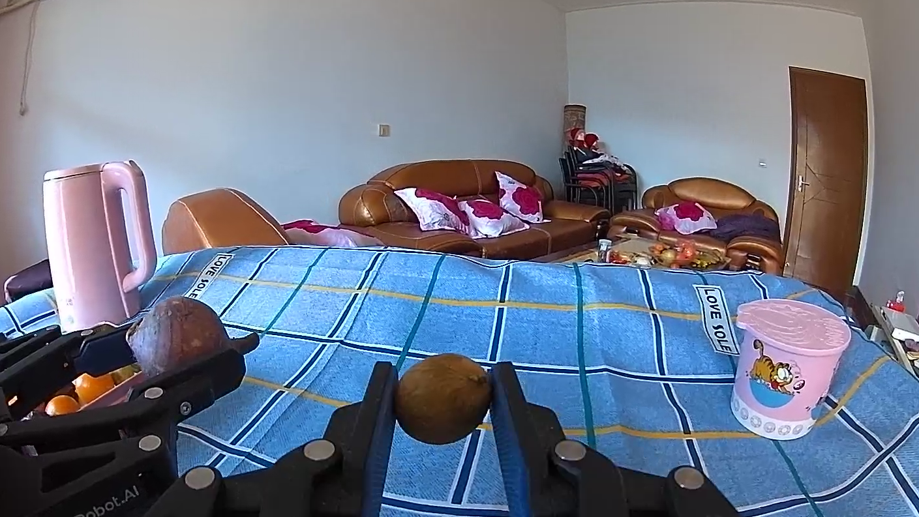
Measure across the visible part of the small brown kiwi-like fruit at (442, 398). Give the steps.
True span ≈ 2.5 cm
Edge pixels: (429, 357), (456, 440)
Apparent span = √((456 - 429)² + (440 - 357)²) = 87 px
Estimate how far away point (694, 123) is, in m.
3.21
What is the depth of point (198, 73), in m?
1.87
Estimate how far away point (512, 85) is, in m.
3.59
